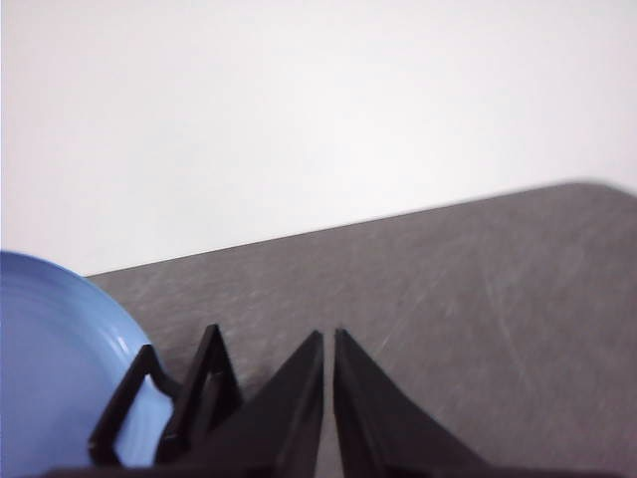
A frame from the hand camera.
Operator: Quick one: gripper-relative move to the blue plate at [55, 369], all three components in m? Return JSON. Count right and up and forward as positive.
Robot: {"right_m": -0.19, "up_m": -0.13, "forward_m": 0.16}
